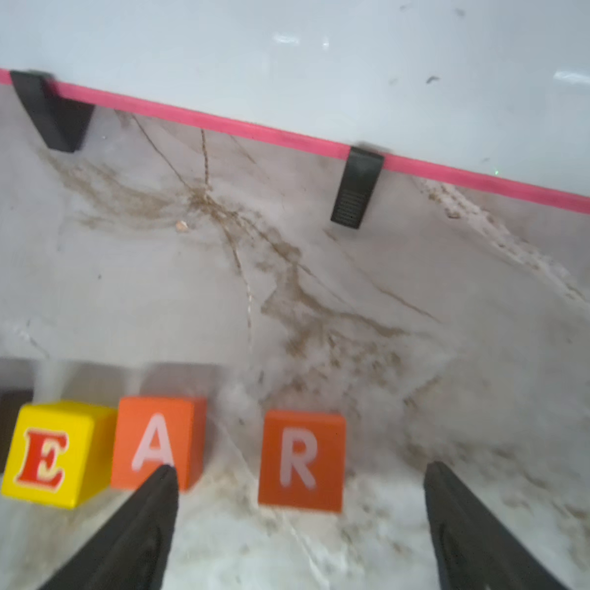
**How much more forward travel do the fingers need to be level with the block near (304, 437)? I need it in centimeters.**
2.3 cm

**Gripper pointing at the block near (304, 437) with under 2 cm of offset from its axis?**
yes

